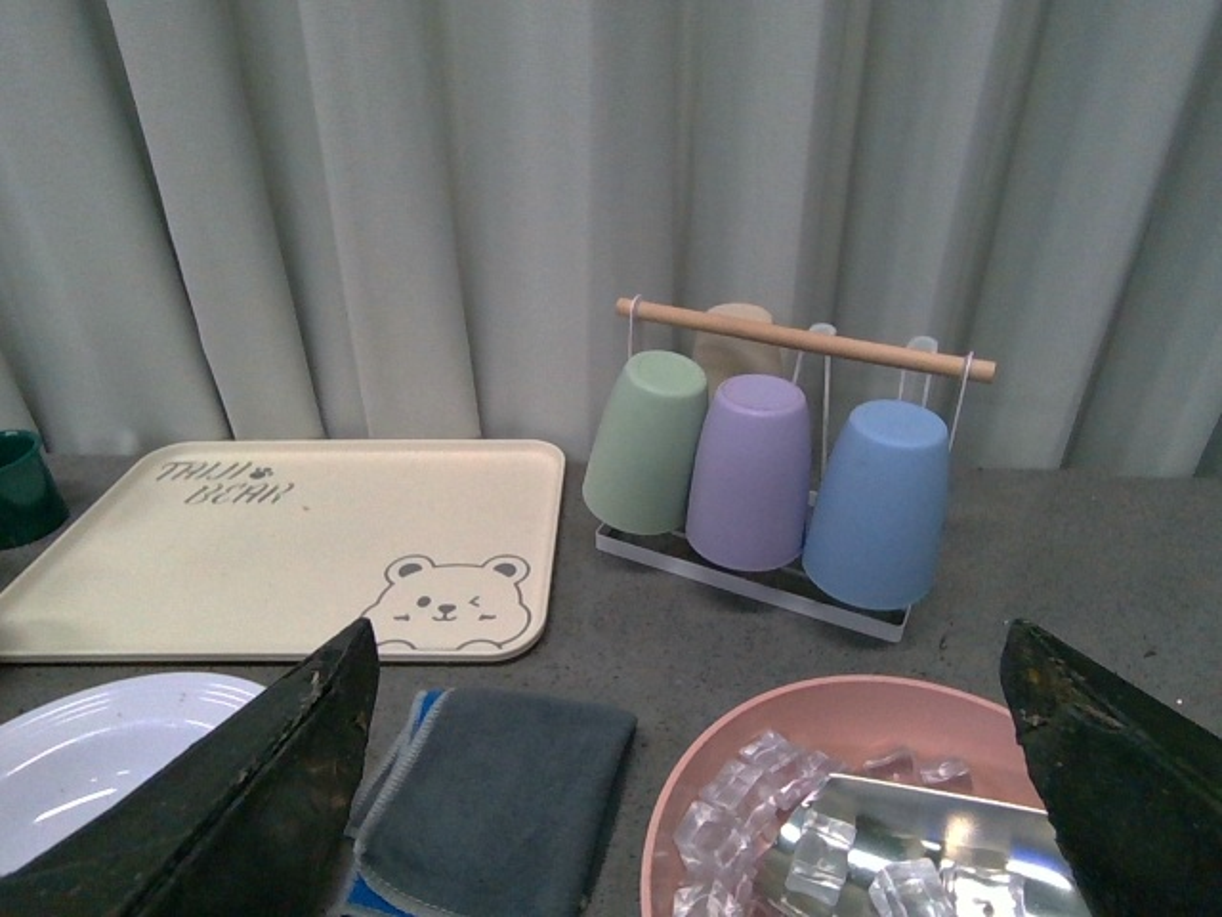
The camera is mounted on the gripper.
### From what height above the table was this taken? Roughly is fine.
350 millimetres

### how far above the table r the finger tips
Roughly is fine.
280 millimetres

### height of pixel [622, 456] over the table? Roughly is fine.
110 millimetres

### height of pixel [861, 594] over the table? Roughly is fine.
62 millimetres

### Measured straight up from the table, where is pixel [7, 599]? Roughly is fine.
0 millimetres

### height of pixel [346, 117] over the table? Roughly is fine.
295 millimetres

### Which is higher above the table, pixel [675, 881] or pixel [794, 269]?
pixel [794, 269]

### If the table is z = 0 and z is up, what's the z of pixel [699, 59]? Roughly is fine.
327 millimetres

